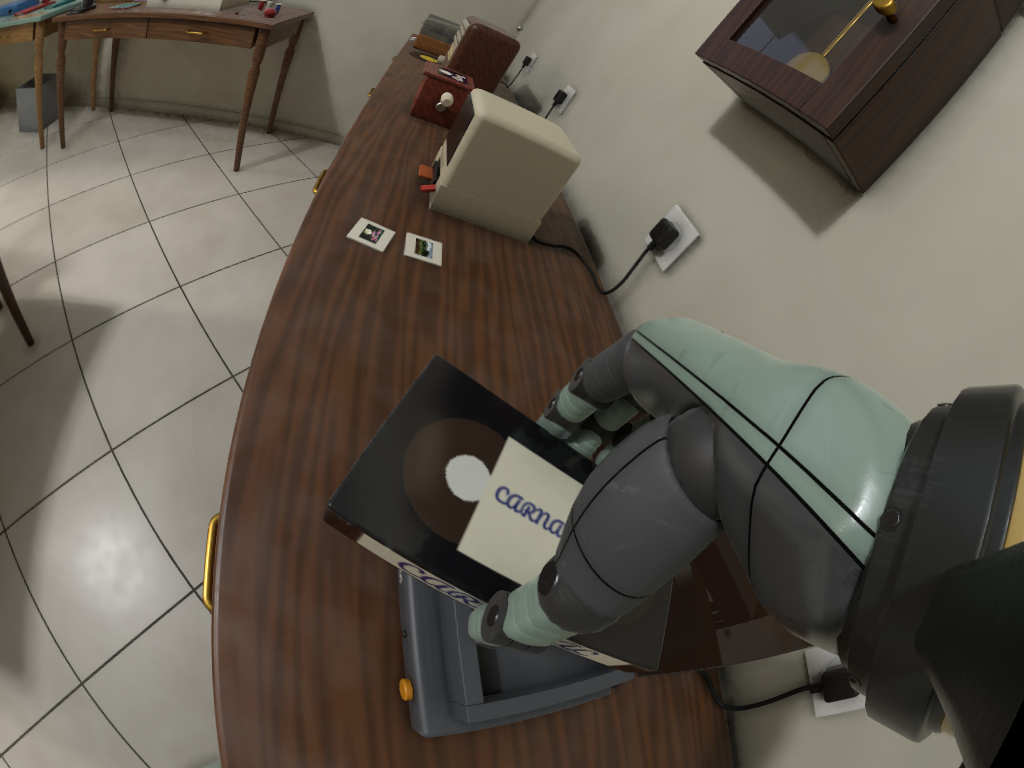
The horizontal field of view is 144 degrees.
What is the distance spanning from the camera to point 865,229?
303 millimetres

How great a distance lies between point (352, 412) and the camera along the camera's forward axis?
0.327 metres

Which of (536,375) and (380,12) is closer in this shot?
(536,375)

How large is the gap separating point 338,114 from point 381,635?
2.509 metres

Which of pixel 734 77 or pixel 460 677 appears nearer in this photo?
pixel 460 677

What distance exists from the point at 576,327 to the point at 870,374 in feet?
1.265

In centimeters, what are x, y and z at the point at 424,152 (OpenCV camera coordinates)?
(-16.3, -43.1, 66.5)

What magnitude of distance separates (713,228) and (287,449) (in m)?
0.579

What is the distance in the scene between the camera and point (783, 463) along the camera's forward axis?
0.060 m

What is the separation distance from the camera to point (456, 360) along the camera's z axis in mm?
419

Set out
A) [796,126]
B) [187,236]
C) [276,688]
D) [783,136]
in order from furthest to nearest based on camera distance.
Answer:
[187,236] > [783,136] > [796,126] > [276,688]

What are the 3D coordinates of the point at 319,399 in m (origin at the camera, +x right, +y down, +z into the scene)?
(-0.162, 0.013, 0.317)

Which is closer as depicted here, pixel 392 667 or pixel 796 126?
pixel 392 667

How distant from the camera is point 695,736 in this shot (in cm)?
28.4

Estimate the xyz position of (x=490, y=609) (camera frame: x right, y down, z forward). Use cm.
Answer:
(-0.8, 8.6, 13.9)

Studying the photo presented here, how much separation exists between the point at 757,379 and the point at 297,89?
258.3 cm

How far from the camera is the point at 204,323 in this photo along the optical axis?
1.056 meters

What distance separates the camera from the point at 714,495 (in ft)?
0.260

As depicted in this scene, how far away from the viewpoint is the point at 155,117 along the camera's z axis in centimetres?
136.5

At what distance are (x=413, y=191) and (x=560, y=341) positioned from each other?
32.4 centimetres

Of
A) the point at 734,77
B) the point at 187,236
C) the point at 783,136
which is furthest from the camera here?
the point at 187,236

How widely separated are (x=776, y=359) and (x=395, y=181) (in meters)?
0.617

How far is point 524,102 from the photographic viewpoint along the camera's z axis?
1.264m
